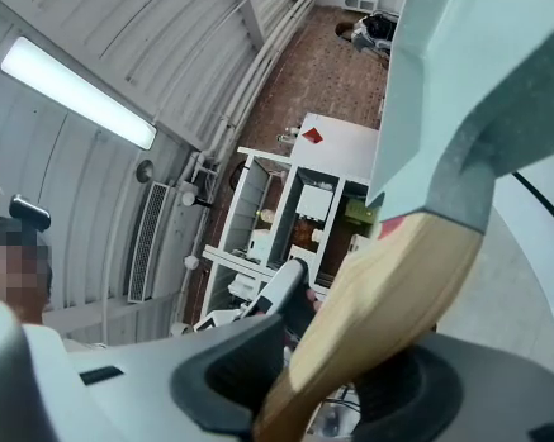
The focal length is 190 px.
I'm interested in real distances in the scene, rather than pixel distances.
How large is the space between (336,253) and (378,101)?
203.8 centimetres

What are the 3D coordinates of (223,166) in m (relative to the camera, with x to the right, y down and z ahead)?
(-0.694, -0.694, 2.441)

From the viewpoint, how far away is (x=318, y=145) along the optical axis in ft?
5.170

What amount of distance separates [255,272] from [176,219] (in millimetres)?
1105

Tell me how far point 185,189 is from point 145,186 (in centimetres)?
44.0

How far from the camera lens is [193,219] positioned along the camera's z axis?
2.302 meters

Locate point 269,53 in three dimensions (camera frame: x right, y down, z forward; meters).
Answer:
(-0.217, -2.433, 2.316)

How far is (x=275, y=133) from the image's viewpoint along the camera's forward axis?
2.362 meters

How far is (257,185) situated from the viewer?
2.063 metres

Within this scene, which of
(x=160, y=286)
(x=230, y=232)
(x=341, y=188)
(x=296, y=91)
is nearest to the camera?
(x=341, y=188)

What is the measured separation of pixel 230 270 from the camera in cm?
194.5

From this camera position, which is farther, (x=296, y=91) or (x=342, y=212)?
(x=296, y=91)

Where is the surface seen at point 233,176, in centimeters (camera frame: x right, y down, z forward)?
(-40.3, -40.7, 176.9)

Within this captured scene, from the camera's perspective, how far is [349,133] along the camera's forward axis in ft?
4.955

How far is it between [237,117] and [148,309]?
106.51 inches

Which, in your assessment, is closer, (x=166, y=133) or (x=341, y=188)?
(x=341, y=188)

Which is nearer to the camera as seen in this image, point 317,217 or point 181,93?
point 317,217

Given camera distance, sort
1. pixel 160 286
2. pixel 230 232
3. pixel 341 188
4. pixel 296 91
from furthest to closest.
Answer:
pixel 296 91
pixel 160 286
pixel 230 232
pixel 341 188

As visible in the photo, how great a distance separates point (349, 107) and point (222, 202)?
2039 millimetres

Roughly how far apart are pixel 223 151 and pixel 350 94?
1.804m

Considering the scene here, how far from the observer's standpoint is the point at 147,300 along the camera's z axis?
1.924 metres

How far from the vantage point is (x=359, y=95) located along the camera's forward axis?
6.919ft

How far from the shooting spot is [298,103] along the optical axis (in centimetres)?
233.5
